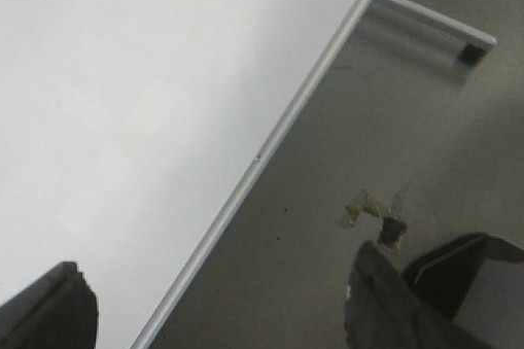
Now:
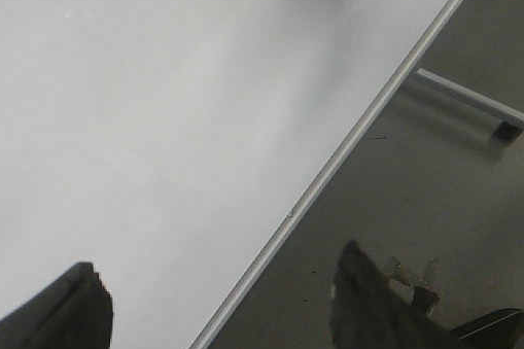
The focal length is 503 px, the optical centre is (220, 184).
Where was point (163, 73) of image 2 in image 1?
[104, 11]
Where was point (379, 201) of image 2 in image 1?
[347, 134]
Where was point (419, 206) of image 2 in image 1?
[386, 136]
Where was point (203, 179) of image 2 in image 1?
[160, 128]
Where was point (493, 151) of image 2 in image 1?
[458, 75]
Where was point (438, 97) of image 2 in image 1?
[403, 22]
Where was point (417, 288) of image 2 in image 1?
[386, 219]
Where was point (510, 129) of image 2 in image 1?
[474, 51]
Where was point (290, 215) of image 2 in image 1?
[257, 159]
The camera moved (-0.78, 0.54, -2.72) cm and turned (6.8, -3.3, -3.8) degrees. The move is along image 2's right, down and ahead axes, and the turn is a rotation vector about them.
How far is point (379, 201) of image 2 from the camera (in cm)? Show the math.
Match in image 1: (347, 134)
Lens distortion: small
With the camera's turn undone = (347, 134) rotated by (-6.8, 3.3, 3.8) degrees = (379, 203)
Parallax in y = 203 - 201 = 2 px, too small to triangulate
Depth: about 121.4 cm
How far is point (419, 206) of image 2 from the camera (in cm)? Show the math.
Match in image 1: (386, 136)
Lens distortion: small
With the camera's turn undone = (386, 136) rotated by (-6.8, 3.3, 3.8) degrees = (419, 208)
Parallax in y = 208 - 206 = 2 px, too small to triangulate
Depth: about 119.2 cm
